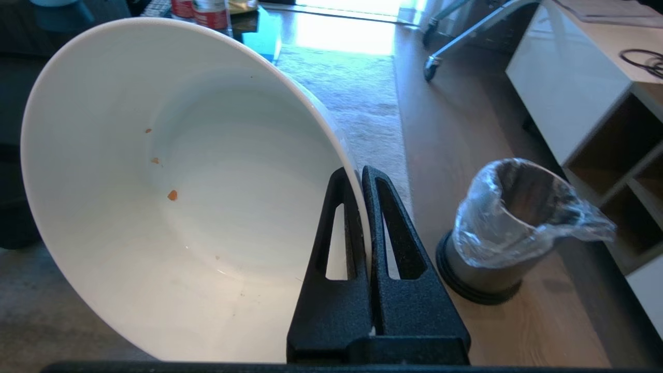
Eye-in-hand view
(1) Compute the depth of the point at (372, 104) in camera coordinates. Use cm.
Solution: Approximately 138.8 cm
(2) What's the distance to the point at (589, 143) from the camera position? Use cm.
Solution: Approximately 101.8 cm
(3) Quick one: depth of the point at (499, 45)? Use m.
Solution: Approximately 1.791 m
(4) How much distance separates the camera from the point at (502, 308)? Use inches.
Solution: Approximately 33.4 in
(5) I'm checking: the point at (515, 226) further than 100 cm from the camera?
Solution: No
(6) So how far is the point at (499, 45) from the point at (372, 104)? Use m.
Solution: Approximately 0.938 m
